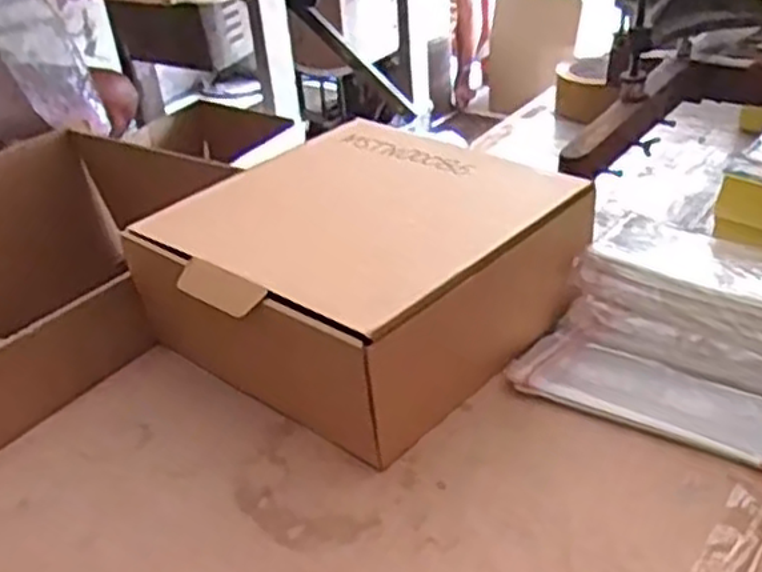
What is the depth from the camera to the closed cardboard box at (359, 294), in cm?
63.6
